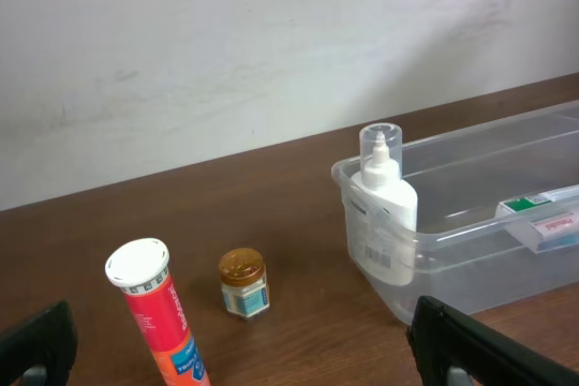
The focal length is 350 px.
Query: Camera-relative depth: does the white cap at pixel (136, 262) move closer or farther to get to the small amber jar at pixel (241, 263)?
Result: Farther
Query: the move from the white bottle at pixel (387, 255) to the small amber jar at pixel (241, 263) in camera left/right, up/down, forward/back? Round it.
Result: Left 4 inches, then down 0 inches, then forward 1 inch
Query: Is the gripper to the right or left of the white cap at pixel (136, 262) in the image?
Result: Right
